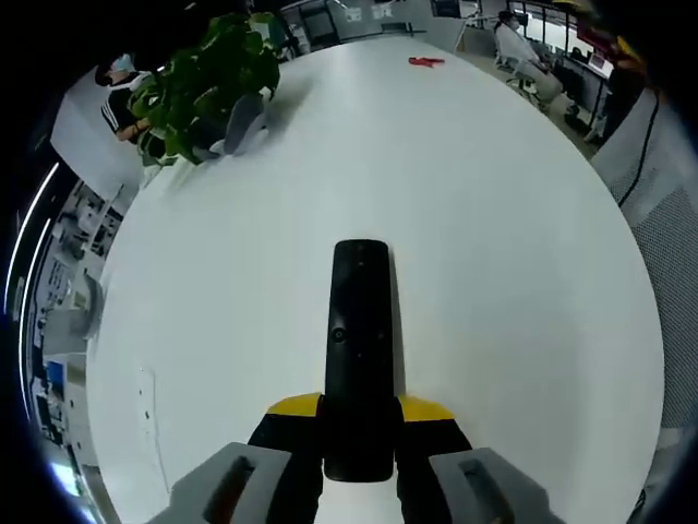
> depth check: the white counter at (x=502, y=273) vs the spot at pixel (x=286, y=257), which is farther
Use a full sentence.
Given the white counter at (x=502, y=273) and the spot at pixel (x=286, y=257), the farther one from the lens is the spot at pixel (x=286, y=257).
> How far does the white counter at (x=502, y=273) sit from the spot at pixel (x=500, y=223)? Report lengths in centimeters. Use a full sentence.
The vector from the spot at pixel (x=500, y=223) to the white counter at (x=502, y=273) has a length of 4.3 centimeters.
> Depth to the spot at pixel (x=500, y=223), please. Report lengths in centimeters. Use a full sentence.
The spot at pixel (x=500, y=223) lies at roughly 15.3 centimeters from the camera.
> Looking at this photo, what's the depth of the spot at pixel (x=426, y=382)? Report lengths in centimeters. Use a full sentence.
The estimated depth of the spot at pixel (x=426, y=382) from the camera is 12.9 centimeters.
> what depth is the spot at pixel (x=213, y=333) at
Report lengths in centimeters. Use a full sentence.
Along the camera's viewing axis, the spot at pixel (x=213, y=333) is 17.6 centimeters out.
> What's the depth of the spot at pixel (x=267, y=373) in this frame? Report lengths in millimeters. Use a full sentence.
The distance from the camera to the spot at pixel (x=267, y=373) is 152 millimeters.
